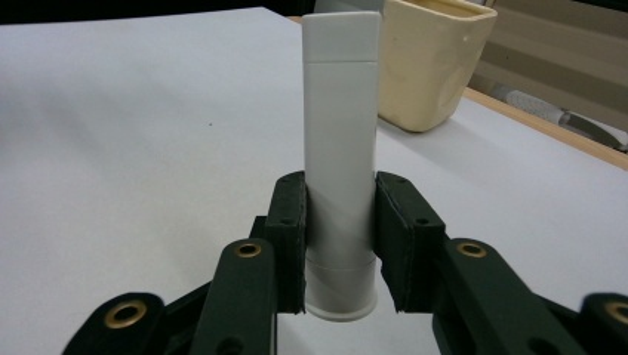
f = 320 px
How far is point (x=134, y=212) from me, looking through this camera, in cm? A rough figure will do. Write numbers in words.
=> Twenty centimetres
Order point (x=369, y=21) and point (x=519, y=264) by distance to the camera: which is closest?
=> Point (x=369, y=21)
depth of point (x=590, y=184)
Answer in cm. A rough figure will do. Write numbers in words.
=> Twenty-nine centimetres
